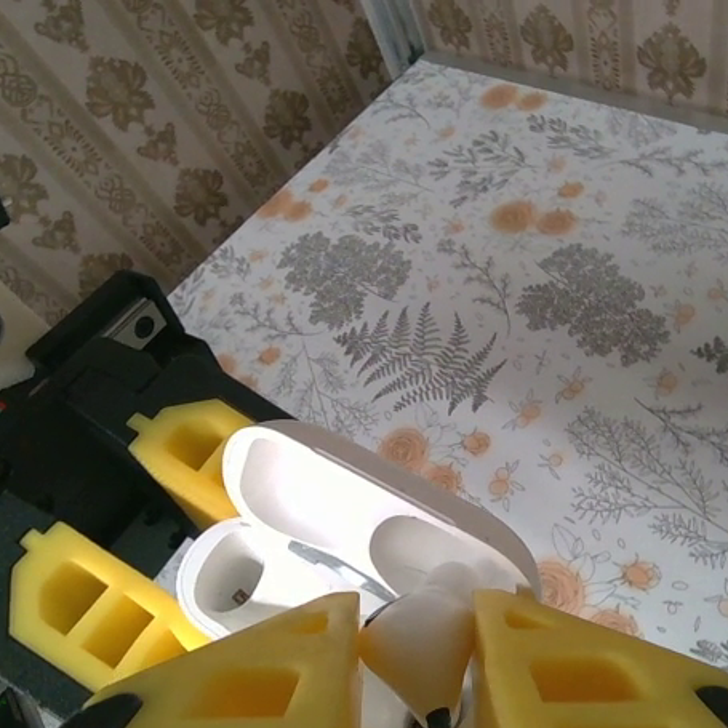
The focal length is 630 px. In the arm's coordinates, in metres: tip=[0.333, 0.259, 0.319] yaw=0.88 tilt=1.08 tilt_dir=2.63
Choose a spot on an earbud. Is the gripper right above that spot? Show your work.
Earbud: at (412, 656)
Spot straight below the gripper: (415, 621)
Error right in the picture ≈ 0.002 m
Error up in the picture ≈ -0.007 m
Picture right, in the arm's axes = (cos(yaw), sin(yaw)) = (cos(0.88), sin(0.88)) = (0.637, 0.771)
Picture up, in the arm's axes = (-sin(yaw), cos(yaw)) = (-0.771, 0.637)
Move = error right × picture right + error up × picture up = 0.002 × (0.637, 0.771) + (-0.007) × (-0.771, 0.637) = (0.007, -0.003) m
New position = tip + move = (0.333, 0.259) + (0.007, -0.003) = (0.340, 0.256) m
Length of the move = √(0.007² + (-0.003)²) = 0.008 m
Lined up (within 0.02 m)? 0.008 < 0.02, so yes
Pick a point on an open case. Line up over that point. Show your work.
Open case: at (308, 520)
Spot straight below the gripper: (415, 621)
Error right in the picture ≈ -0.021 m
Error up in the picture ≈ 0.020 m
Picture right, in the arm's axes = (cos(yaw), sin(yaw)) = (cos(0.88), sin(0.88)) = (0.637, 0.771)
Picture up, in the arm's axes = (-sin(yaw), cos(yaw)) = (-0.771, 0.637)
Move = error right × picture right + error up × picture up = -0.021 × (0.637, 0.771) + 0.020 × (-0.771, 0.637) = (-0.029, -0.003) m
New position = tip + move = (0.333, 0.259) + (-0.029, -0.003) = (0.304, 0.256) m
Length of the move = √((-0.029)² + (-0.003)²) = 0.029 m
Already lined up (within 0.02 m)? 0.029 ≥ 0.02, so no
